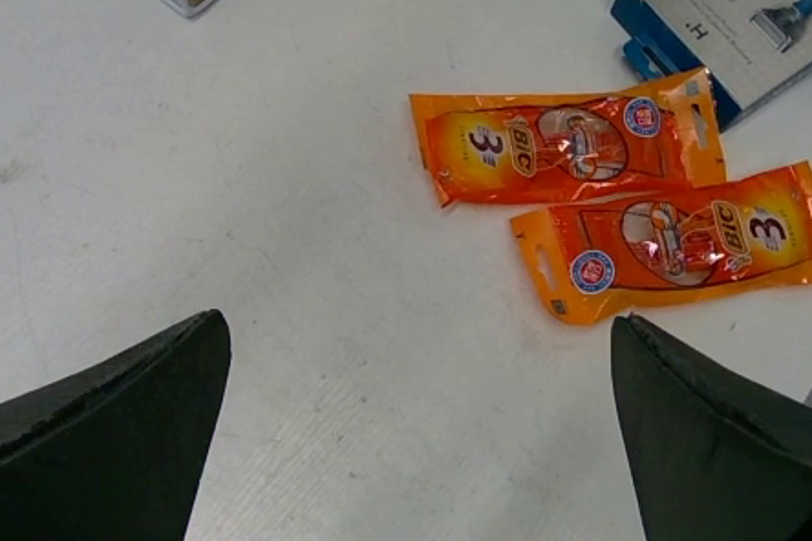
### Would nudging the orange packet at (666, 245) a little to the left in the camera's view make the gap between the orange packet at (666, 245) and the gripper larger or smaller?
smaller

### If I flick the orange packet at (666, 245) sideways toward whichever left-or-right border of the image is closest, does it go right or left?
right

